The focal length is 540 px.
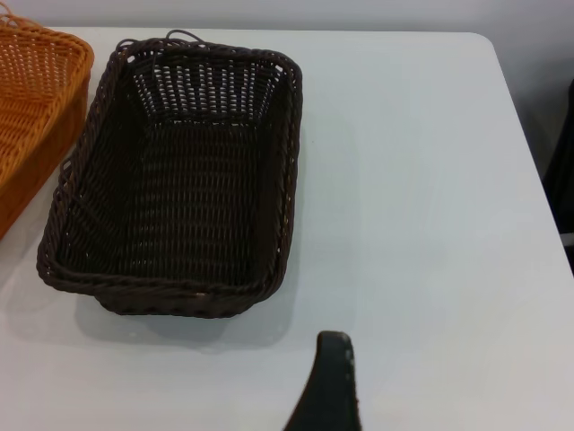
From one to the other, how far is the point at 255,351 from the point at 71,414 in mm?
160

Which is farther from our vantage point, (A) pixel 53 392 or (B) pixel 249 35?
(B) pixel 249 35

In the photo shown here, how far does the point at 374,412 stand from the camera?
465 mm

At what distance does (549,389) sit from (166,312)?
0.34 metres

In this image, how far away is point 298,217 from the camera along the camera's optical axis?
568 millimetres

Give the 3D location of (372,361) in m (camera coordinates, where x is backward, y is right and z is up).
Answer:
(-0.489, 0.081, -0.126)

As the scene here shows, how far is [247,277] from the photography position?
522 mm

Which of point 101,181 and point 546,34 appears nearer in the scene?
point 101,181

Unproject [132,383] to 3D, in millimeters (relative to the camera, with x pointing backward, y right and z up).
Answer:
(-472, -129, -141)

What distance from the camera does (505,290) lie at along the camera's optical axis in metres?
0.53

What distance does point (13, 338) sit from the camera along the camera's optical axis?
0.49 meters

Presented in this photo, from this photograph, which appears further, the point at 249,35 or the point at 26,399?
the point at 249,35

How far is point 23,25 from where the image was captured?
24.35 inches

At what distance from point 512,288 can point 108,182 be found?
15.79 inches

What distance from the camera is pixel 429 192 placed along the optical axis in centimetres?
59.0

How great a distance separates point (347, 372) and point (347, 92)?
0.60 metres

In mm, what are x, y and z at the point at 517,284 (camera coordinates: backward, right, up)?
(-532, 227, -62)

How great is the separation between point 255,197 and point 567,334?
0.33 metres

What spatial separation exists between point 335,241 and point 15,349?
0.31 meters

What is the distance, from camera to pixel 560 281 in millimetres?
534

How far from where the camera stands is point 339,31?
2.401 feet
